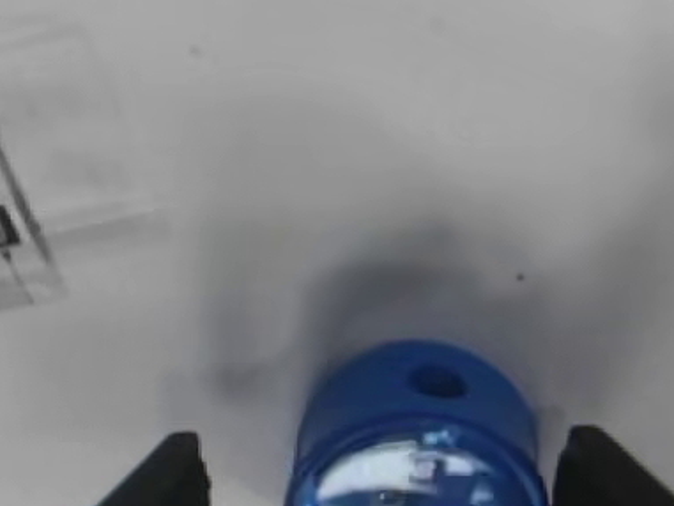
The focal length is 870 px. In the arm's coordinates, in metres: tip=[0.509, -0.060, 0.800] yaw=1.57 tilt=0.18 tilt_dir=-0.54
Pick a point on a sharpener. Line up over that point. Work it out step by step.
Sharpener: at (416, 489)
Going straight down, the gripper lands at: (376, 457)
Offset right in the picture: about 0.006 m
Offset up in the picture: about 0.001 m
Picture right, in the arm's axes = (cos(yaw), sin(yaw)) = (cos(1.57), sin(1.57)) = (0.001, 1.000)
Picture up, in the arm's axes = (-sin(yaw), cos(yaw)) = (-1.000, 0.001)
Move = offset right * picture right + offset up * picture up = 0.006 * (0.001, 1.000) + 0.001 * (-1.000, 0.001) = (-0.001, 0.006) m
New position = tip + move = (0.509, -0.060) + (-0.001, 0.006) = (0.508, -0.054) m
Length of the move = sqrt((-0.001)^2 + 0.006^2) = 0.006 m
Lined up before the move (within 0.02 m)? 0.006 < 0.02, so yes
